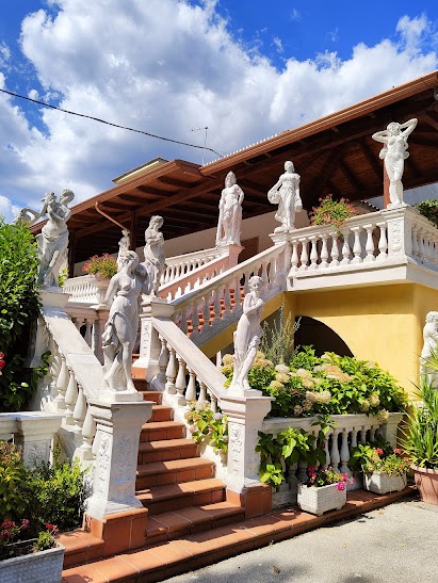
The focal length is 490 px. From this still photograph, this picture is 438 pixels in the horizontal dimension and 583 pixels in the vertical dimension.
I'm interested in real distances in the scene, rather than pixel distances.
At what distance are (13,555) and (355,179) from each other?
12451 mm

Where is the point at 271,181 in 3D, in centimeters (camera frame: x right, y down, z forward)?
(140, -295, 1322)

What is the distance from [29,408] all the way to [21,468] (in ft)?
6.17

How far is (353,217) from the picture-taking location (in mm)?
8028

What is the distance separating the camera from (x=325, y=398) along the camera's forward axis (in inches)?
233

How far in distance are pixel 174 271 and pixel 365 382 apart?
19.9ft

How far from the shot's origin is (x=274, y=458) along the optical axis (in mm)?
5343

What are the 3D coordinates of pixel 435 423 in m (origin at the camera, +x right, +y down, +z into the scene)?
(2.82, 1.72, 6.39)

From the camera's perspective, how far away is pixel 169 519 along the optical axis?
4.53 m

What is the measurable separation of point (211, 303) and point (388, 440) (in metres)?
3.33

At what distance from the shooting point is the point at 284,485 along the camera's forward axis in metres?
5.40

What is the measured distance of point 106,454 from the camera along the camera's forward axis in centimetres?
414

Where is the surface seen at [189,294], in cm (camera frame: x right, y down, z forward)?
(-45, 5, 742)

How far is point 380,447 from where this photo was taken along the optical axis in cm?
663

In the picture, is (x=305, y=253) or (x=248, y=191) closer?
(x=305, y=253)

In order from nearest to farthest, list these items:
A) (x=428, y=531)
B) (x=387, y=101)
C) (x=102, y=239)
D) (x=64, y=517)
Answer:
(x=64, y=517) < (x=428, y=531) < (x=387, y=101) < (x=102, y=239)

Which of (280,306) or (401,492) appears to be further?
(280,306)

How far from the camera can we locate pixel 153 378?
20.8 feet

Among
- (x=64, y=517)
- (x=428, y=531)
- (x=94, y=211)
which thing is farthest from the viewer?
(x=94, y=211)

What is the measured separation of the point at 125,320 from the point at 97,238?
15.6 m

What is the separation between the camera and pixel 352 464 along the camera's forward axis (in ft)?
20.7

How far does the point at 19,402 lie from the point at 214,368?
218cm

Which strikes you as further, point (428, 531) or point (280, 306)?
point (280, 306)
